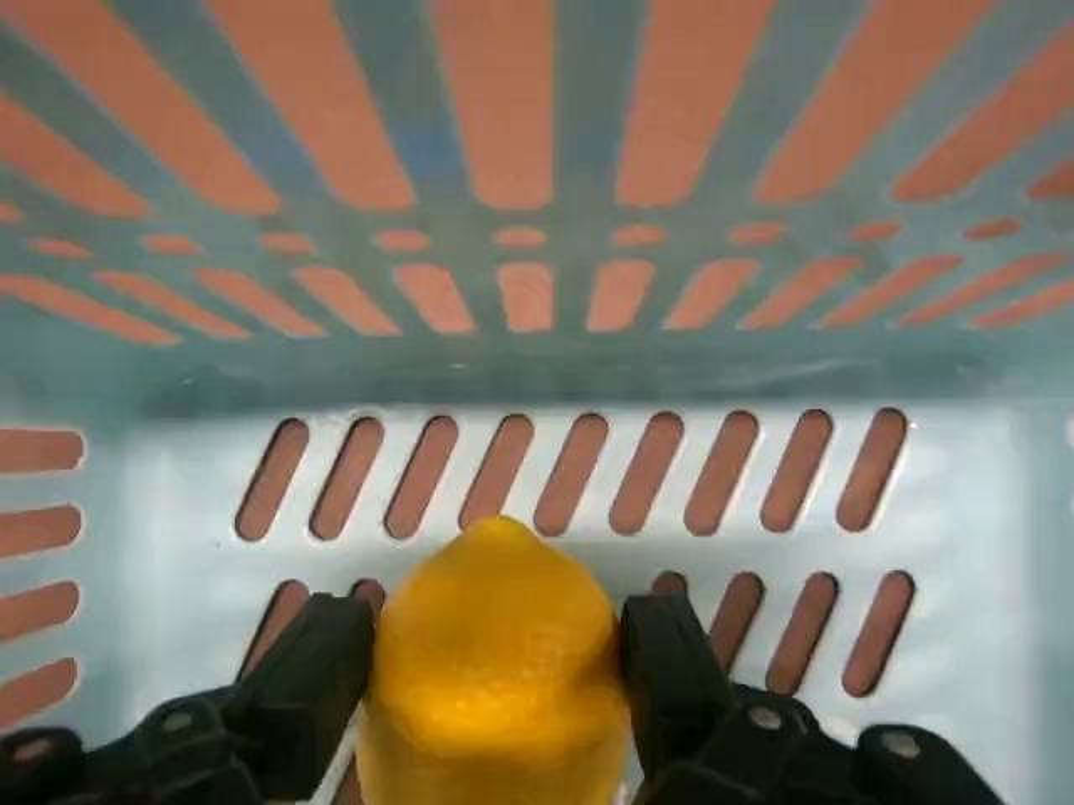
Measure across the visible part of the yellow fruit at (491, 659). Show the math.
Actual span ~ 4.9 cm
Endpoints: (373, 659), (615, 659)
Apparent span = 615 - 373 = 242 px
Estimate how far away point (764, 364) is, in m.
0.19
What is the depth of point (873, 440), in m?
0.19
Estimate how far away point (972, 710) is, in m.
0.18
